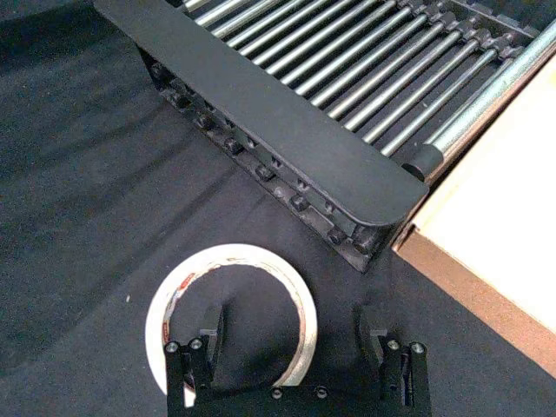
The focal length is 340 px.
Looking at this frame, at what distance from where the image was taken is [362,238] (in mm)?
178

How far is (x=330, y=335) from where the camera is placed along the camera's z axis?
18.8 centimetres

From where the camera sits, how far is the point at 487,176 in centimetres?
22.9

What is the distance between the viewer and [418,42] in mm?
272

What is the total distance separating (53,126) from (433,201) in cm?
28.5

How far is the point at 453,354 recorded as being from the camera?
0.593ft

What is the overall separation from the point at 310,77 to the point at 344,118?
43mm

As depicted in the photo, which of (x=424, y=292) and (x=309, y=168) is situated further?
(x=424, y=292)

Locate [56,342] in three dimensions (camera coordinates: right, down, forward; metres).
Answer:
(-0.127, 0.073, 0.192)

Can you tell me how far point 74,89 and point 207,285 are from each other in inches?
8.59

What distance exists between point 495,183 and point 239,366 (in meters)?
0.20

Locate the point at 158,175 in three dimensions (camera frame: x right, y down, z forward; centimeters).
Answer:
(-8.7, -2.7, 24.4)

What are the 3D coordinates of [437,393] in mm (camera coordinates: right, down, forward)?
(80, 92, 173)

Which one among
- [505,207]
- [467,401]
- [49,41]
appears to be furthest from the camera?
[49,41]

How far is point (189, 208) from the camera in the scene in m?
0.23

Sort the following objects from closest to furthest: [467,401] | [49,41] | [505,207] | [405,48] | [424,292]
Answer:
[467,401] < [424,292] < [505,207] < [405,48] < [49,41]

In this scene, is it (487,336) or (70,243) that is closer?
(487,336)

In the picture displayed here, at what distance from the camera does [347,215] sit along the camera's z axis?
0.13m

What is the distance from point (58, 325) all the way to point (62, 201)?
0.284 ft

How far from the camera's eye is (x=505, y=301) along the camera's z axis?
0.16 meters

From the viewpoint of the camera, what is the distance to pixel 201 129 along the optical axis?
25.8 cm

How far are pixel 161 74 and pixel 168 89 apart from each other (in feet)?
0.05

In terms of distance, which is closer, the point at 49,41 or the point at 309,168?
the point at 309,168
